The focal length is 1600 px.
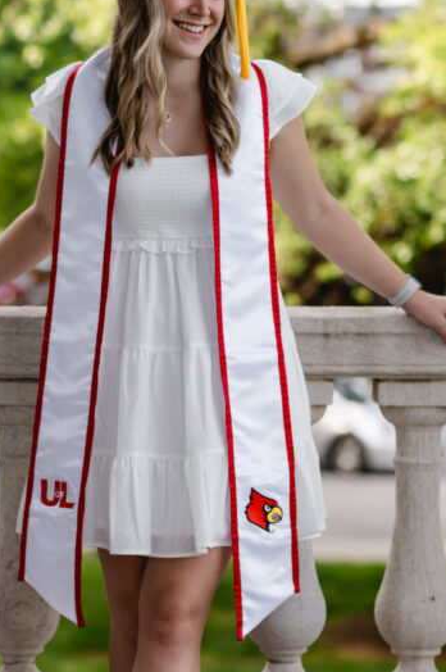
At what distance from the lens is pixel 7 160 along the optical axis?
13781 millimetres

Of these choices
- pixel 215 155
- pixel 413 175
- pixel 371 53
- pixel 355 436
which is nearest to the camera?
pixel 215 155

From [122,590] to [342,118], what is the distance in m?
8.14

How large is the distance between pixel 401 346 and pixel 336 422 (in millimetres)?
22560

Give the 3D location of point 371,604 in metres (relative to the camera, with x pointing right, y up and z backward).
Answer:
(1.24, -2.25, -13.45)

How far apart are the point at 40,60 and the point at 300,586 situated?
8.84m

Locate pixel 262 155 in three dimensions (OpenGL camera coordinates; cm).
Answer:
(8, 37, -325)

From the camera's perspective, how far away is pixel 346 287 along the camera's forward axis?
11.2m

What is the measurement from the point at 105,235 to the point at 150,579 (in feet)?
2.30

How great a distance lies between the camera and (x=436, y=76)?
10.6 meters

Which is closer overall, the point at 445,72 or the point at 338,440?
the point at 445,72

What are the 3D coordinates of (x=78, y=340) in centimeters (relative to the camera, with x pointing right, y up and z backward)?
(-29, -1, -323)

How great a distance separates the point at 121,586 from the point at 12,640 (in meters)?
0.41

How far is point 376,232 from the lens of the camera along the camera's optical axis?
10578 mm

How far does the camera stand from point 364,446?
25.6m

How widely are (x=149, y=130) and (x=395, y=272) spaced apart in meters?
0.65

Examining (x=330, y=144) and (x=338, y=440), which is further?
(x=338, y=440)

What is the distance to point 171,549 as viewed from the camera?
125 inches

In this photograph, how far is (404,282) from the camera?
11.5 ft

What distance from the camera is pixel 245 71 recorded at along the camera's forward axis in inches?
128

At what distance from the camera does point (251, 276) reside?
3.21 meters

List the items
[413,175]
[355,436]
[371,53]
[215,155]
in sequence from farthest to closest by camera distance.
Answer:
[355,436], [371,53], [413,175], [215,155]

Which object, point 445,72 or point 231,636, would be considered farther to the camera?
point 231,636
